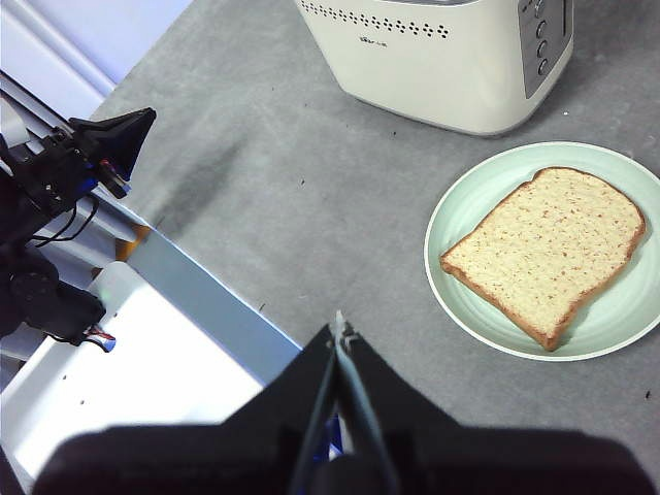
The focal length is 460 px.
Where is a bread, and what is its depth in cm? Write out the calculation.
Position in the image: (551, 246)
Edge pixels: (495, 306), (600, 180)
Size in pixels = sqrt((600 - 495)^2 + (306 - 180)^2) = 164 px
Physical size ≈ 14.1 cm
Distance = focal length * physical size / size in pixels = 460 * 14.1 / 164 = 39.5 cm
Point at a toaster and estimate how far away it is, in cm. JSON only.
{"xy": [466, 66], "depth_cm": 38.4}
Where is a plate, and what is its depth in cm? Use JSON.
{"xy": [624, 314], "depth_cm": 35.3}
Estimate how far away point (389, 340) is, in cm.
42.3
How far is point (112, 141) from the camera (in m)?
0.470
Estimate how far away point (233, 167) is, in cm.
61.2
